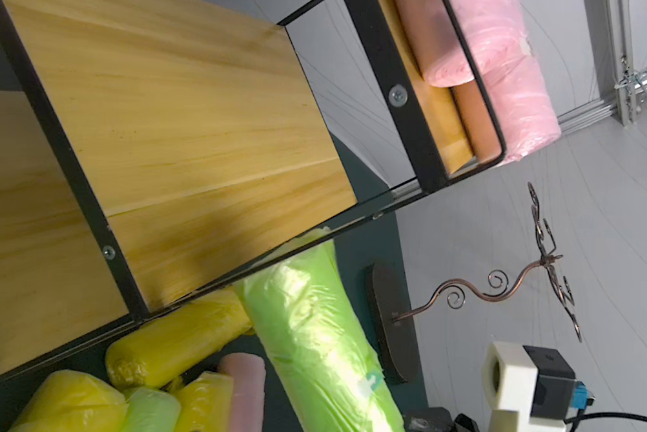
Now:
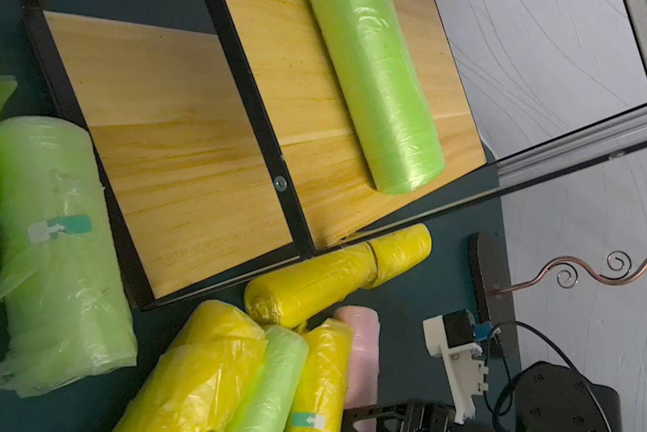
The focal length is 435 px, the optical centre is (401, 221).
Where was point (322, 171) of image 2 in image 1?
[159, 234]
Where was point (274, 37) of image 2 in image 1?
[100, 112]
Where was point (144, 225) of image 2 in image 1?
out of view
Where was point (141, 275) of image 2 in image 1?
out of view
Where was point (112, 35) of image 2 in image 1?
out of view
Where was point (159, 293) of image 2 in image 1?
out of view
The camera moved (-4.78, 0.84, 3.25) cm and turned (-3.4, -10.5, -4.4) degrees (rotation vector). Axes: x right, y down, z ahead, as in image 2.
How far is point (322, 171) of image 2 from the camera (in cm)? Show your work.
In image 1: (159, 234)
Lens distortion: small
Without the rotation = (159, 234) rotated by (3.4, 10.5, 4.4) degrees = (255, 194)
Disparity in x = 255 - 322 = -67 px
Pixels from centre = 255 - 401 = -146 px
Depth = (focal length * move right - pixels from centre * move ahead) / disparity = (435 * (-4.78) - (-146) * 3.25) / (-67) = (-2079.3 - (-474.5)) / (-67) = -1604.8 / (-67) = 24.0 cm
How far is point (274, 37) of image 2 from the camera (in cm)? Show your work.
In image 1: (100, 112)
Lens distortion: small, but non-square pixels can throw off triangulation
Estimated depth: about 22.9 cm
